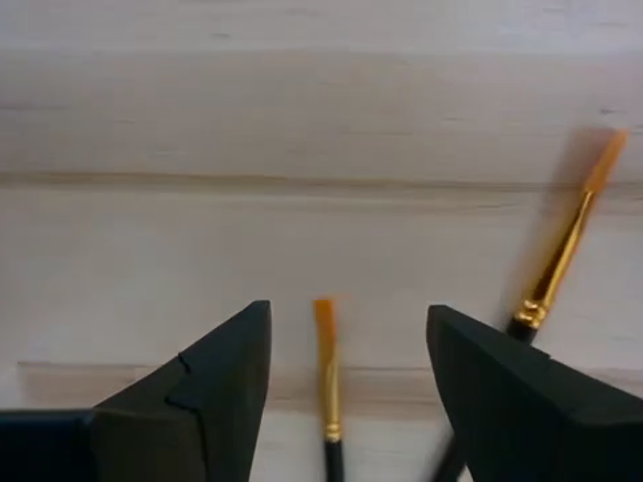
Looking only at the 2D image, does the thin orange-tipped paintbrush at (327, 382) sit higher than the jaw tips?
No.
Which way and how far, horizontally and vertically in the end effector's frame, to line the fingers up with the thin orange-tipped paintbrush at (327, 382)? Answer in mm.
5 mm left, 27 mm down.
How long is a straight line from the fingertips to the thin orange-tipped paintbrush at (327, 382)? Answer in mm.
About 30 mm.
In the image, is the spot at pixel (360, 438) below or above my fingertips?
Below.
